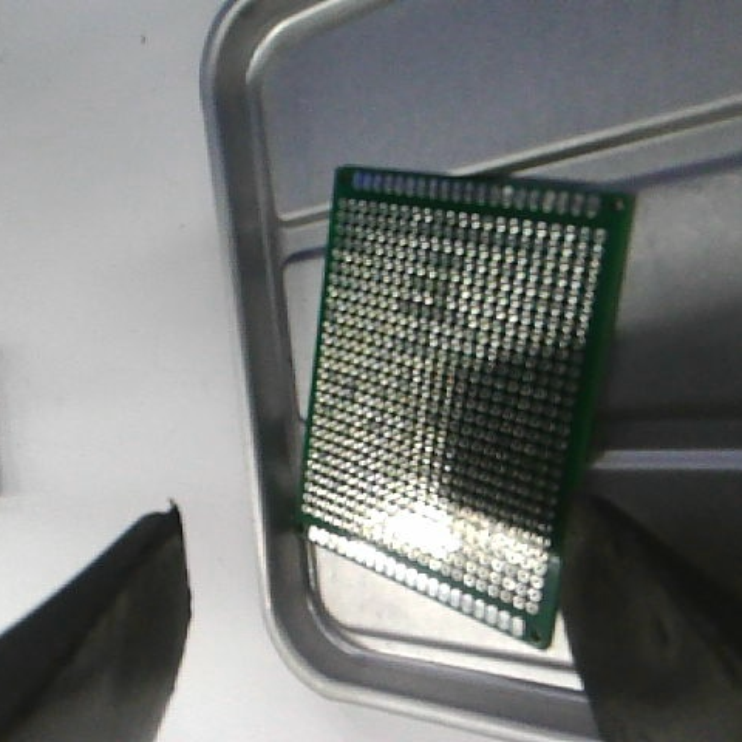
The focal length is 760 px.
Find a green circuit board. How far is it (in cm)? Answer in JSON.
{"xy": [472, 289], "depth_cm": 13.6}
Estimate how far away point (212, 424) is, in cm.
18.6
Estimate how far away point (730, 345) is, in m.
0.113
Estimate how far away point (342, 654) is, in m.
0.161
